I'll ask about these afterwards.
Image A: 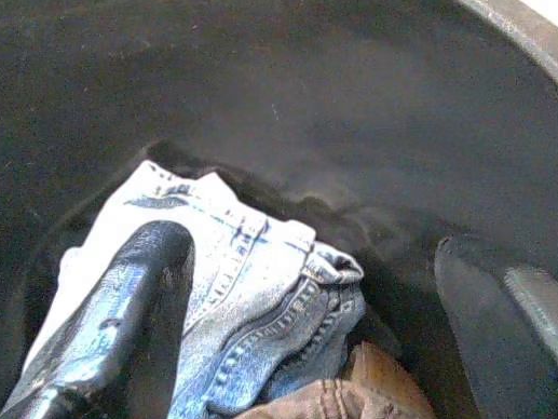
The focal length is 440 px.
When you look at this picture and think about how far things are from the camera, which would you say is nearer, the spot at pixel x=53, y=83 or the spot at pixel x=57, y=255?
spot at pixel x=53, y=83
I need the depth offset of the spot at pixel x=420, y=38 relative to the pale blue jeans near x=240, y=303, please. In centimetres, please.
-13.6
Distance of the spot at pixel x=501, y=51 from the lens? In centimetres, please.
12.2
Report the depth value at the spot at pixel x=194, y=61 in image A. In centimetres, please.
23.3
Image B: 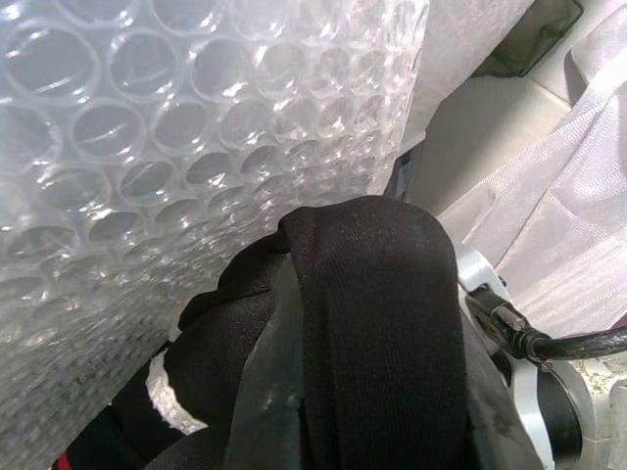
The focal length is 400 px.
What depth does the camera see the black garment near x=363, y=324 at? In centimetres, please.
5.7
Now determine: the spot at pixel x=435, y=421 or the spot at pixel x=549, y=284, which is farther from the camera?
spot at pixel x=549, y=284
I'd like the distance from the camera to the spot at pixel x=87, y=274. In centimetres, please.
8.7
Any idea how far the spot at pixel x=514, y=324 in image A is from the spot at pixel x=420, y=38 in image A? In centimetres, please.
11.2
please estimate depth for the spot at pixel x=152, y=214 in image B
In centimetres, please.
8.2
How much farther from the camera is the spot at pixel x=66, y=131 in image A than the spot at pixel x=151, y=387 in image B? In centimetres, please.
12.1
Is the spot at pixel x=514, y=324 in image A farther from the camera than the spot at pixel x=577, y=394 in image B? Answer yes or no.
No
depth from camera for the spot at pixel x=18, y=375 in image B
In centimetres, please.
11.1
